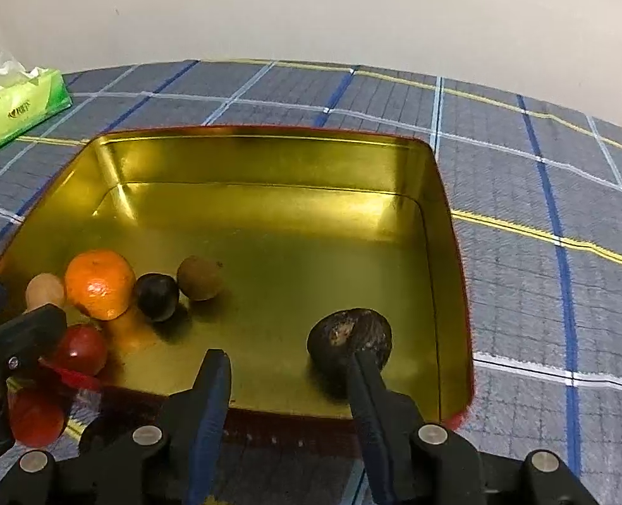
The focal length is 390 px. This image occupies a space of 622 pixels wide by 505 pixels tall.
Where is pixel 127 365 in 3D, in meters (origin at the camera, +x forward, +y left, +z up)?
(0.180, 0.095, -0.059)

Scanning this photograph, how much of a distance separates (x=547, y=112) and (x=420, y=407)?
402mm

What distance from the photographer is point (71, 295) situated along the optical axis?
0.180 m

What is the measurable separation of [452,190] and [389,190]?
2.13 inches

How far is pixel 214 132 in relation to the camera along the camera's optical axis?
24.5cm

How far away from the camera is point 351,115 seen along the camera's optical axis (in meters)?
0.351

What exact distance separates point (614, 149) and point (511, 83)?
8.56 inches

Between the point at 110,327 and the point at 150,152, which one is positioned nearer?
the point at 110,327

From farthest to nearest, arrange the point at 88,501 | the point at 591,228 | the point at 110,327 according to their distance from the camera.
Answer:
the point at 591,228 > the point at 110,327 > the point at 88,501

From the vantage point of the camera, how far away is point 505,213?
0.262 m

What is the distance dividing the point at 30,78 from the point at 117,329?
1.242 ft

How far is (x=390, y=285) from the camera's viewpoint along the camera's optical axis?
0.713 ft

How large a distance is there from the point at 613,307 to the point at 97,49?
34.15 inches

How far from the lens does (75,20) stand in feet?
1.865

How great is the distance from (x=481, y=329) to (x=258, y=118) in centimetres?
26.7

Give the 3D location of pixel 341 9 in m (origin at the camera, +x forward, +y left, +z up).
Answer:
(0.497, -0.050, 0.362)

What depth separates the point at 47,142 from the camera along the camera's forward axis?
0.350 metres

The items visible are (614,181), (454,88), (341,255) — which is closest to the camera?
(341,255)

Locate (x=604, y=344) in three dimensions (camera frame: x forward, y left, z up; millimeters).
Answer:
(185, -182, -55)

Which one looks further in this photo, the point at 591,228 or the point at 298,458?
the point at 591,228

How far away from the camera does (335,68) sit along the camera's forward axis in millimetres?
435

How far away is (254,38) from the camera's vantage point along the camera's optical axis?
558mm

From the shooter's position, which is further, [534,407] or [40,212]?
[40,212]
